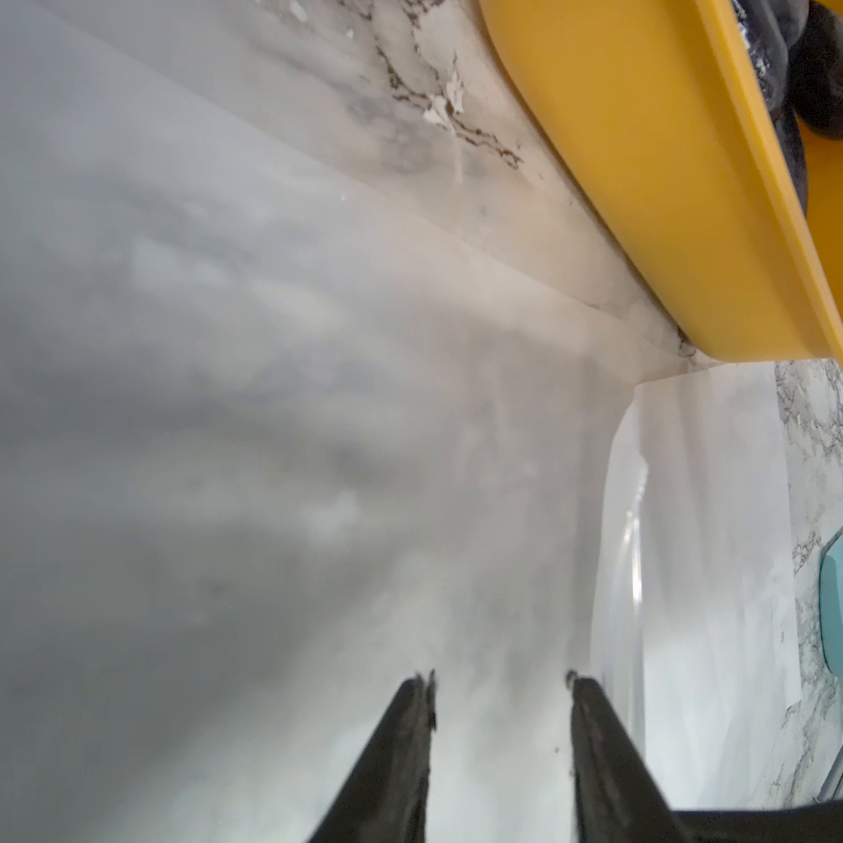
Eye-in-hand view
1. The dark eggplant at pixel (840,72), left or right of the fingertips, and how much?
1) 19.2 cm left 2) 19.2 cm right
2
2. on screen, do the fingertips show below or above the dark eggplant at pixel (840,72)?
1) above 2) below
2
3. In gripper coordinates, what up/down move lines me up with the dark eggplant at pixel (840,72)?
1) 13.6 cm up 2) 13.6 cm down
1
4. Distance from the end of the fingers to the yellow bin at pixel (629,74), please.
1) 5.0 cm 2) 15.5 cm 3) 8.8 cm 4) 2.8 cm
2
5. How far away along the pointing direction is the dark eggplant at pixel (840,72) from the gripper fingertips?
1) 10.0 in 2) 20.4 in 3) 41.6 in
1
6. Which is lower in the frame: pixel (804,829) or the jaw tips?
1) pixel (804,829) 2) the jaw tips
1
